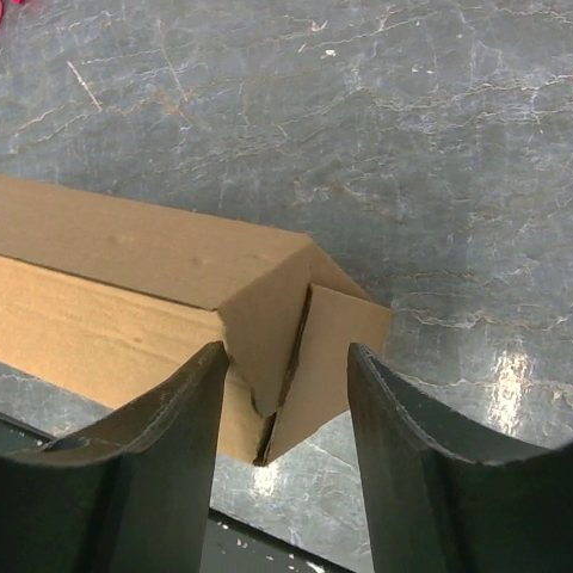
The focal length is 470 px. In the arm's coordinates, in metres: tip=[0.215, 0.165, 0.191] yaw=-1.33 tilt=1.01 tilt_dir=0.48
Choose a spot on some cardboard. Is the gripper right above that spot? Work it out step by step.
Cardboard: pixel (91, 291)
Going straight down, the gripper lands at: (316, 349)
Offset right in the image ≈ -0.064 m
Offset up in the image ≈ 0.021 m
Image right, in the arm's axes = (cos(yaw), sin(yaw)) = (cos(-1.33), sin(-1.33)) = (0.238, -0.971)
Image up, in the arm's axes = (-sin(yaw), cos(yaw)) = (0.971, 0.238)
Move = offset right × image right + offset up × image up = -0.064 × (0.238, -0.971) + 0.021 × (0.971, 0.238) = (0.005, 0.067) m
Target = tip + move = (0.215, 0.165) + (0.005, 0.067) = (0.220, 0.232) m
Length of the move = √(0.005² + 0.067²) = 0.067 m
Lined up (within 0.02 m)? 0.067 ≥ 0.02, so no
